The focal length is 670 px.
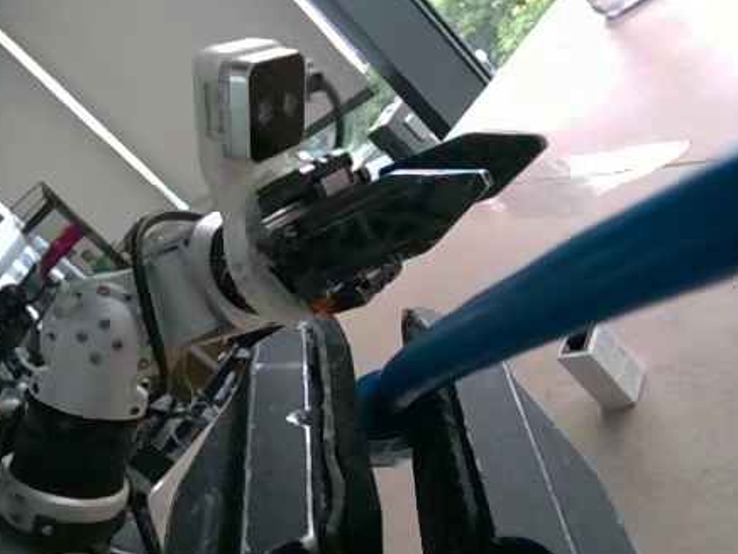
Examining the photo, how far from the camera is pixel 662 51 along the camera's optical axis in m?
0.483

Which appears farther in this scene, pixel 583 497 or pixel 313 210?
pixel 313 210

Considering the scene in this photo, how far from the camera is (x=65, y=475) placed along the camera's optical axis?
1.028ft

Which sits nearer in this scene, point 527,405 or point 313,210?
point 527,405

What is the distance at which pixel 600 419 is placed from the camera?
295 mm

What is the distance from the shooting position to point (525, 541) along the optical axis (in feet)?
0.198

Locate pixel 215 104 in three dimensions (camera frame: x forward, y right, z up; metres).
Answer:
(0.268, -0.063, 0.071)

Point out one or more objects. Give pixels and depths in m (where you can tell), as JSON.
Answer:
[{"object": "cable", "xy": [638, 249]}, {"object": "coupler", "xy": [605, 363], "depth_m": 0.285}]

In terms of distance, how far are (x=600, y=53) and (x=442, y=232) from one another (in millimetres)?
387

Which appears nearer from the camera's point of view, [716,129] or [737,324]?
[737,324]

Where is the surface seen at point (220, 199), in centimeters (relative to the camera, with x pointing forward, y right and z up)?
(27.9, -6.3, 3.3)

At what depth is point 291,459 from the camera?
65 millimetres

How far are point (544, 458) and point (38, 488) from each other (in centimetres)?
31.1

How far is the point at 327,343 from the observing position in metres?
0.085

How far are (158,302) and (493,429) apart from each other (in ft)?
0.903

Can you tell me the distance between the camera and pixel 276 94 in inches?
10.90

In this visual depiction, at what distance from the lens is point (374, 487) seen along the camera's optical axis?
66 millimetres

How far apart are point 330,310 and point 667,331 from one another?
14.3cm
